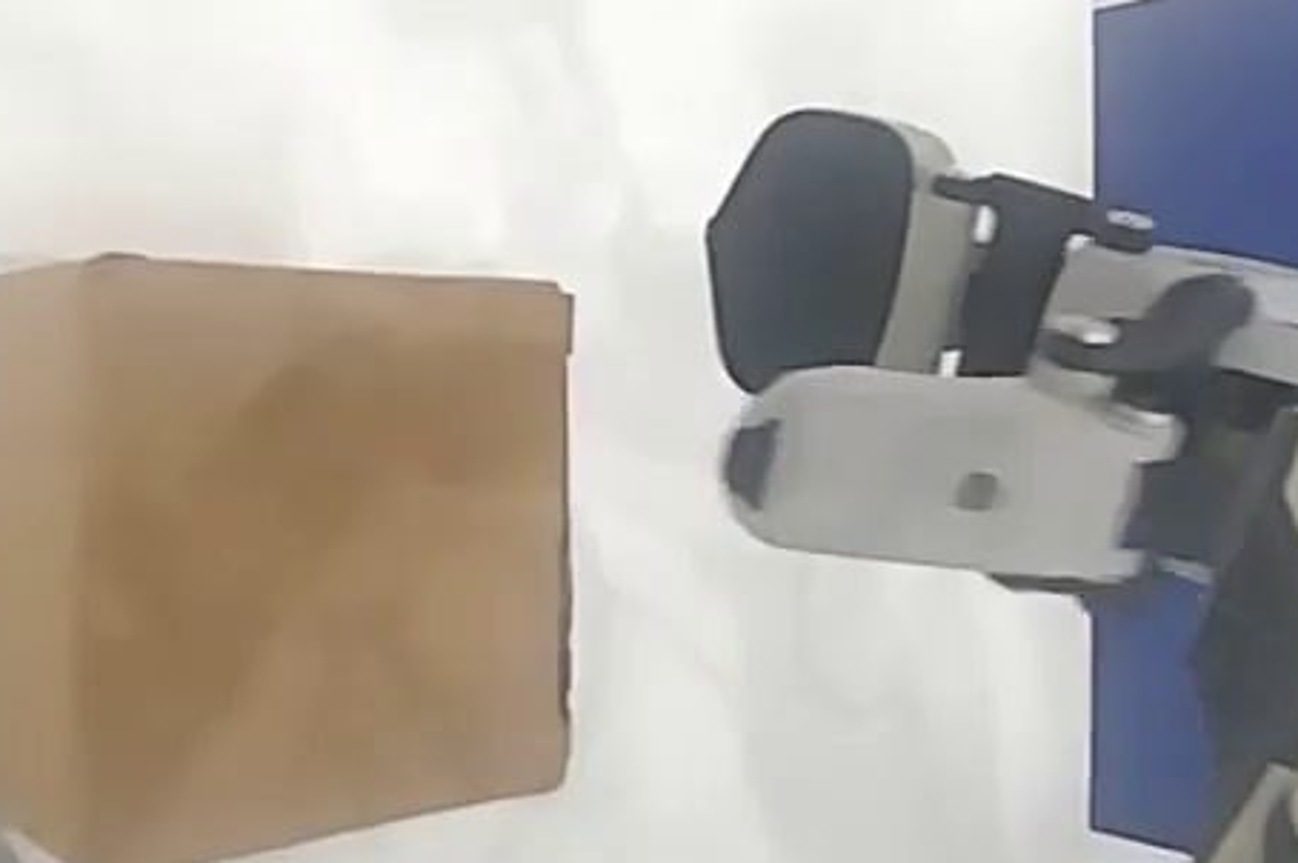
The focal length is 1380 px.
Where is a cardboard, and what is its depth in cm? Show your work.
Pixel: (235, 550)
Endpoints: (230, 267), (230, 855)
Size in the image = 855 - 267 = 588 px
Physical size ~ 7.7 cm
Depth = focal length * physical size / size in the image = 1380 * 7.7 / 588 = 18.1 cm
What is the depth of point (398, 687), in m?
0.195
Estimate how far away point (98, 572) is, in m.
0.168
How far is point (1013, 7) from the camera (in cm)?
47.7
